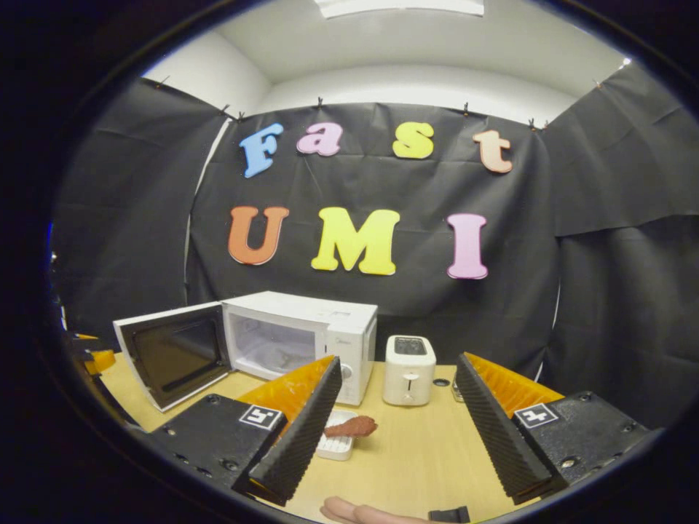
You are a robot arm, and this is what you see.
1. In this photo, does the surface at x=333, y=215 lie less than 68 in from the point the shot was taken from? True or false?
True
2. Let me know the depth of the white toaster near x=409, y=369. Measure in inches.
Looks like 19.4 in.
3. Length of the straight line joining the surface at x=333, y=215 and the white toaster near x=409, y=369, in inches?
Just about 30.3 in.
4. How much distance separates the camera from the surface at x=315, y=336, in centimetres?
52.2 cm.
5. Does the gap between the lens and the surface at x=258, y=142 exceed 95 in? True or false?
False
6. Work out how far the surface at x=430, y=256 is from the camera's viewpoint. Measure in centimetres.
The surface at x=430, y=256 sits about 89.4 cm away.
